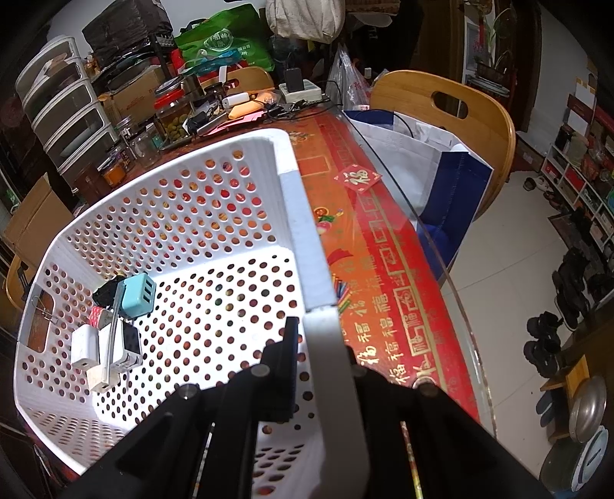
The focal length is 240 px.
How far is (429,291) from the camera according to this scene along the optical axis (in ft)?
0.609

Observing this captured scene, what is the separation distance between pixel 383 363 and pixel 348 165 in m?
0.268

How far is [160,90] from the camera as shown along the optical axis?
40.6 cm

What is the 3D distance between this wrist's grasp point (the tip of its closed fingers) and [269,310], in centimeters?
7.5

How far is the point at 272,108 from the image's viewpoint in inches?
19.53

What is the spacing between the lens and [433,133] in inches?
15.29

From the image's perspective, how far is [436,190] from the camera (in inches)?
13.79

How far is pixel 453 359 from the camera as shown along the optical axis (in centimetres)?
14.8

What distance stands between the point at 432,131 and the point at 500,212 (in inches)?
47.96

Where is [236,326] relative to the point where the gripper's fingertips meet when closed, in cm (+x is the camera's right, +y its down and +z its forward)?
(-6.0, 1.8, 6.5)

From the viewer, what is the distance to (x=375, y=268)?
20.8 centimetres

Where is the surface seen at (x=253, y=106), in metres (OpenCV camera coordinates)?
(-0.127, -0.397, 0.492)

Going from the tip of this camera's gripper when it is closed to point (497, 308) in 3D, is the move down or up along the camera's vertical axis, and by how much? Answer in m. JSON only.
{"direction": "down", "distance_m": 0.169}

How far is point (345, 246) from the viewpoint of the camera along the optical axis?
22.9 centimetres

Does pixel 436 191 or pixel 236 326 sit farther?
pixel 436 191

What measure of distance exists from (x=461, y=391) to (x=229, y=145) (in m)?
0.287

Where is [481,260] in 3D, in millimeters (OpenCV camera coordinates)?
(883, -14, 936)

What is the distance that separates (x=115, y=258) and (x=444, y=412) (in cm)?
37.5

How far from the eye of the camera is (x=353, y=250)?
224mm

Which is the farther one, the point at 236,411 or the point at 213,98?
the point at 213,98

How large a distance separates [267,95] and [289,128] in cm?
18.8

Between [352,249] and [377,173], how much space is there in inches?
5.48

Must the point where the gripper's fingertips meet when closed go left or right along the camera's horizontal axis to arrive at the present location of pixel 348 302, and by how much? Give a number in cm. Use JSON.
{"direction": "right", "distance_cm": 3.6}

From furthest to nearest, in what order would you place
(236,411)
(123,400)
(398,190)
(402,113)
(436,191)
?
1. (402,113)
2. (436,191)
3. (398,190)
4. (123,400)
5. (236,411)

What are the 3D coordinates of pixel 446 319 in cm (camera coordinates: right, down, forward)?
(11.9, 4.7, 16.8)

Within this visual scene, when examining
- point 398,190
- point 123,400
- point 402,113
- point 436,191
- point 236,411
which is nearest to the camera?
point 236,411

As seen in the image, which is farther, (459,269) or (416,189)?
(459,269)
